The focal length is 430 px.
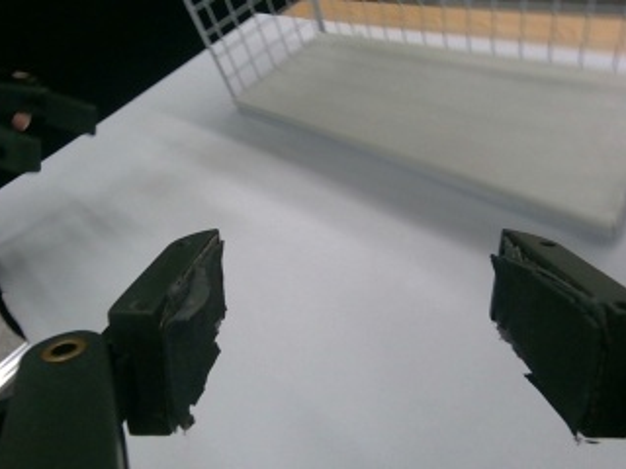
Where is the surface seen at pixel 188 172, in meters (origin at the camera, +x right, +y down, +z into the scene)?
(-0.126, -0.063, 0.436)

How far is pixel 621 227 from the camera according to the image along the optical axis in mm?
249

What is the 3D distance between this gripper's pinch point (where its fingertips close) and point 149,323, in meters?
0.058

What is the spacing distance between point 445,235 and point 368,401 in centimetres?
12.4

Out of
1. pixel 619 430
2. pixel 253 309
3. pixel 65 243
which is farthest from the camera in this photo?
pixel 65 243

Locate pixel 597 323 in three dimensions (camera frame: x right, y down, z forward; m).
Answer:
(0.046, 0.014, 0.067)

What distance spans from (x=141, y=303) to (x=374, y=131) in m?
0.323

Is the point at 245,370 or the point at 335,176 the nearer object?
the point at 245,370

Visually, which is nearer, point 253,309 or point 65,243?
point 253,309

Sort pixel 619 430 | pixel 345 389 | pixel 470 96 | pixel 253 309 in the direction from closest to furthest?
pixel 619 430
pixel 345 389
pixel 253 309
pixel 470 96

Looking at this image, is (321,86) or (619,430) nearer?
(619,430)

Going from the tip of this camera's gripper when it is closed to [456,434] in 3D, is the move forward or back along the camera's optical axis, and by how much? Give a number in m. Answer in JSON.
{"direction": "forward", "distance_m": 0.102}

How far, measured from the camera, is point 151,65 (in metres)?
1.063

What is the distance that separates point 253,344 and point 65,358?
0.742 feet

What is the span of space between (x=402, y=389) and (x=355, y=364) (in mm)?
32

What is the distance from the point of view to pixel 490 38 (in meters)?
0.407

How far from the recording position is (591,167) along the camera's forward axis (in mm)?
276

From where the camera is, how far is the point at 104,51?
3.318 ft

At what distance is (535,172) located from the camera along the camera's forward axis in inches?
11.31

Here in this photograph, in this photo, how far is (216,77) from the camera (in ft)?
1.821

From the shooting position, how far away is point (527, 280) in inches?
3.40

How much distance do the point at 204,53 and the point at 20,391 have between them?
63.2 cm

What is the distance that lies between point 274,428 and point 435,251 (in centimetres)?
15.2

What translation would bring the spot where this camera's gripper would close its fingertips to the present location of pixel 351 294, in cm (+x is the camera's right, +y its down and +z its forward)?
(1.5, 3.4, 17.4)

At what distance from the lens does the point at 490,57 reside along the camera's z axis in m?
0.389

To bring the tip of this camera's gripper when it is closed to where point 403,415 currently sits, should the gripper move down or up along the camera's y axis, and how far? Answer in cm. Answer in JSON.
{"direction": "down", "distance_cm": 9.1}

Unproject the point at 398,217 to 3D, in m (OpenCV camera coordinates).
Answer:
(0.064, -0.012, 0.317)
